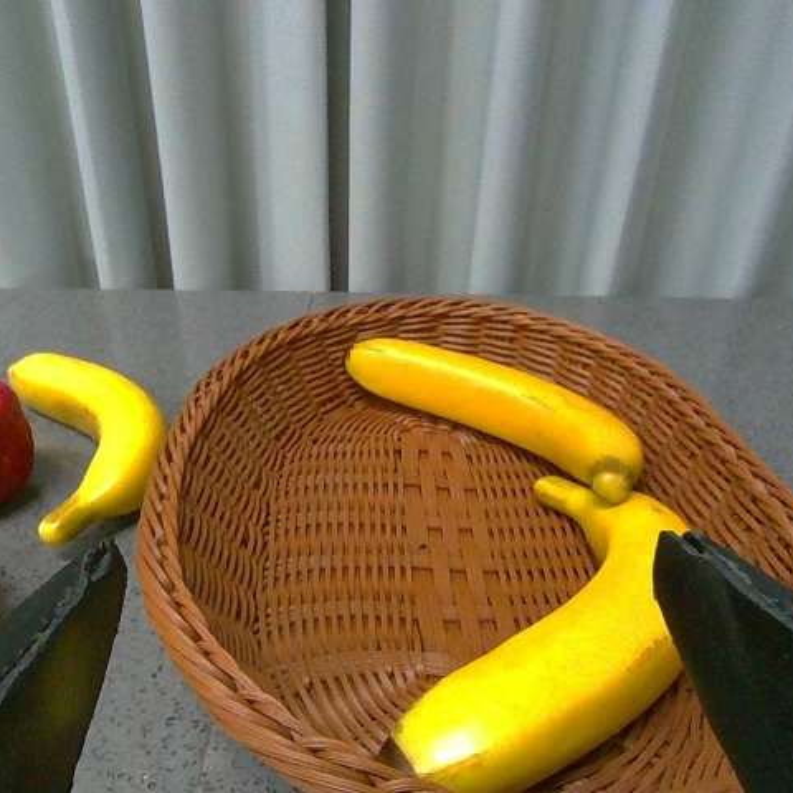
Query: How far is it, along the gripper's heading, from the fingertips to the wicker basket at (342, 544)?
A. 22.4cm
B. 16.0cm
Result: B. 16.0cm
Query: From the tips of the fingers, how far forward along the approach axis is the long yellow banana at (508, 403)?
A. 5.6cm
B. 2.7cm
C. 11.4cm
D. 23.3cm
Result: D. 23.3cm
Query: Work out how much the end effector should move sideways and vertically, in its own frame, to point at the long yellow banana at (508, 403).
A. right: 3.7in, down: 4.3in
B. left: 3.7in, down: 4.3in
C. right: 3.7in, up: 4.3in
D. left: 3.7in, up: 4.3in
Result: A. right: 3.7in, down: 4.3in
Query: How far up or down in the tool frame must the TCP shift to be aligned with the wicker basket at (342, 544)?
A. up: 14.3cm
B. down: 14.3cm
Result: B. down: 14.3cm
